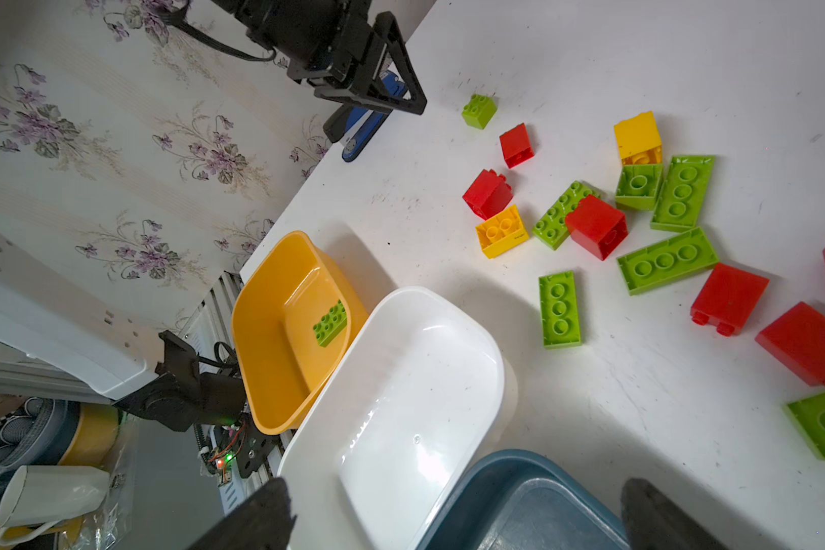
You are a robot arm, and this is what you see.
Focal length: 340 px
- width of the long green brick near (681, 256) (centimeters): 3.5
